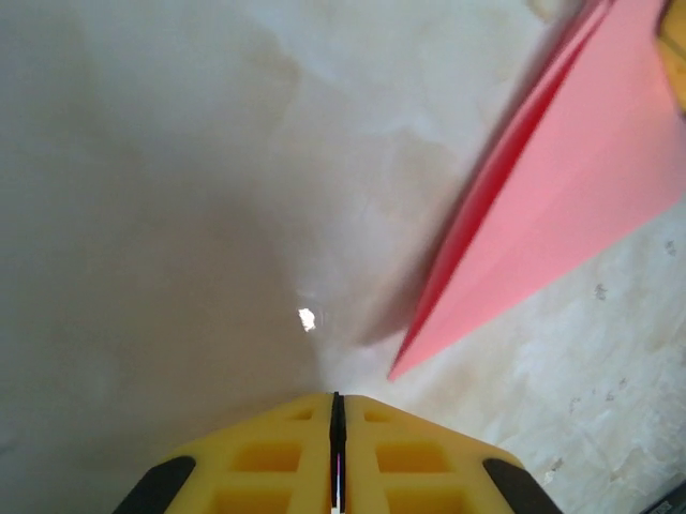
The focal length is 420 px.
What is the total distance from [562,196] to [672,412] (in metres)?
0.254

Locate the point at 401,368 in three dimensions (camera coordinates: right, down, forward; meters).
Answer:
(0.017, 0.028, 0.108)

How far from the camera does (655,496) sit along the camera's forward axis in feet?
1.112

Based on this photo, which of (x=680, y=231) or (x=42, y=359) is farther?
(x=680, y=231)

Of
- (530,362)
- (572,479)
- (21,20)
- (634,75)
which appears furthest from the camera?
(572,479)

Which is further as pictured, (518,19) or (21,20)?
(518,19)

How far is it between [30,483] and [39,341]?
0.085 ft

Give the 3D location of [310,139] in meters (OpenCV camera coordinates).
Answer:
(-0.004, -0.021, 0.074)

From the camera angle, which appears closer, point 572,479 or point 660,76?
point 660,76

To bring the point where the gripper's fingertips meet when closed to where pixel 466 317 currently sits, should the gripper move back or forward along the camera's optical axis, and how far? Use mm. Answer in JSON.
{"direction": "forward", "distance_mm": 22}

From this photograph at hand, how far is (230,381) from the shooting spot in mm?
82

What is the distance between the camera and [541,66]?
9.9cm

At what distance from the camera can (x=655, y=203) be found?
0.509 feet

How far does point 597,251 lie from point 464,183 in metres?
0.077

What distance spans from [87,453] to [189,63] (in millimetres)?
66

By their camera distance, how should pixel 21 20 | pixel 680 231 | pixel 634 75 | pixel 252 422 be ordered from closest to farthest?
1. pixel 21 20
2. pixel 252 422
3. pixel 634 75
4. pixel 680 231

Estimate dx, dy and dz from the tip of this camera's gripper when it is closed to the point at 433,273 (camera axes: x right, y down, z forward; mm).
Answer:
(23, -31, 8)

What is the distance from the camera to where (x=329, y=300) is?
8.9cm

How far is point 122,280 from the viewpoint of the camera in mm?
65

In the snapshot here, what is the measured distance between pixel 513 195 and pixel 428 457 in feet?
0.229

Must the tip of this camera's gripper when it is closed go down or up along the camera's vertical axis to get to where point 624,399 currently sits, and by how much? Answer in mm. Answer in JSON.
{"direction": "down", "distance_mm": 38}

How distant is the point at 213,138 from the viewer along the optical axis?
0.065m

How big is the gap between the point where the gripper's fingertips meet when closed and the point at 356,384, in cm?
1.0

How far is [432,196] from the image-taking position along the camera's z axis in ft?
0.309

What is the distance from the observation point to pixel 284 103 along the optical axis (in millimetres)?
69

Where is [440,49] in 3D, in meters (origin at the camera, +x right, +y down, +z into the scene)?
(0.020, -0.041, 0.082)
